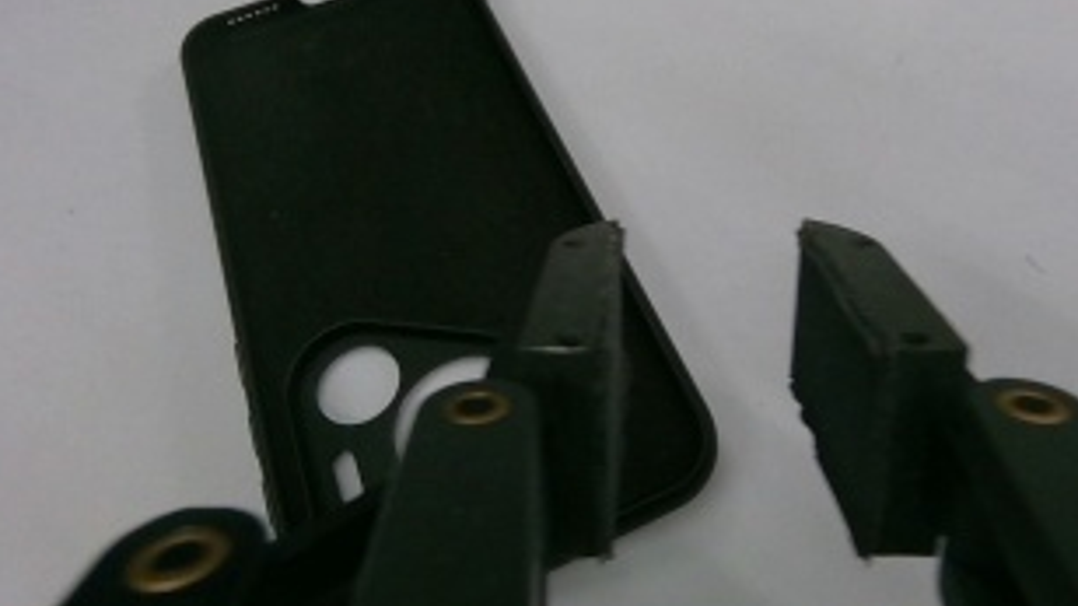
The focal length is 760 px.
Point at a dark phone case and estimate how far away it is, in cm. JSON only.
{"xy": [397, 190], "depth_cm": 18.1}
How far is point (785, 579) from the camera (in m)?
0.135
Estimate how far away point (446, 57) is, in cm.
20.2
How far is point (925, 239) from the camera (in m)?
0.168
